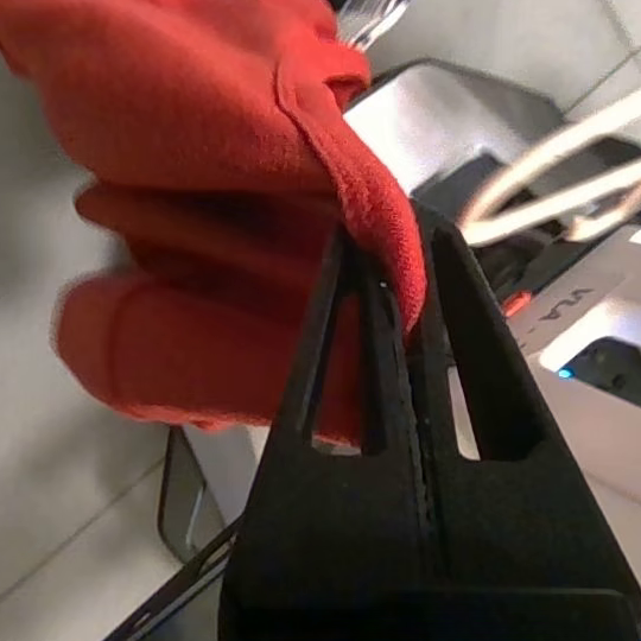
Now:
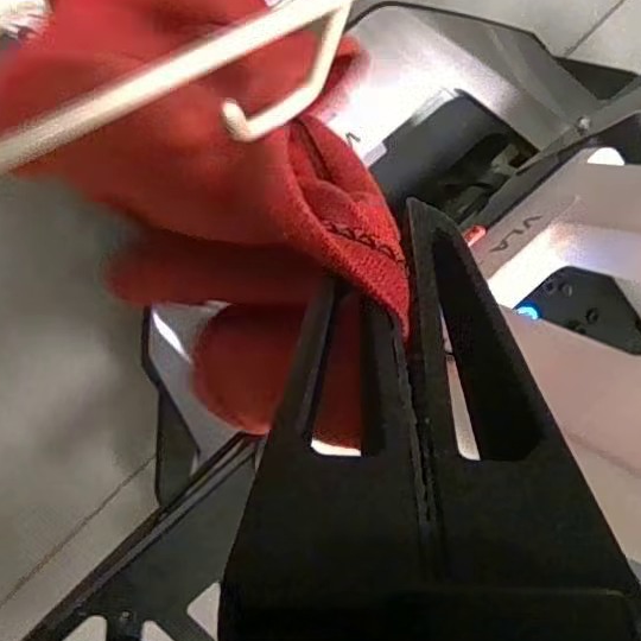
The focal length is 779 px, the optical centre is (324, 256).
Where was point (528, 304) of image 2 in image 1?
[567, 368]
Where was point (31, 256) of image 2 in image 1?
[31, 274]
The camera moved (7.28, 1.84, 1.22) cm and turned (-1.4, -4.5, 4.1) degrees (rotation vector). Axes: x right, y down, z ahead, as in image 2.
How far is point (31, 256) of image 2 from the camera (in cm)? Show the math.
In image 1: (31, 274)
Lens distortion: small
With the camera's turn undone = (31, 274) rotated by (1.4, 4.5, -4.1) degrees = (100, 273)
Shift in x = 100 - 31 = 69 px
Pixels from centre = 100 - 324 = -224 px
Depth = (focal length * move right - pixels from centre * move ahead) / shift = (779 * 7.28 - (-224) * 1.22) / 69 = (5671.12 - (-273.28)) / 69 = 5944.4 / 69 = 86.2 cm
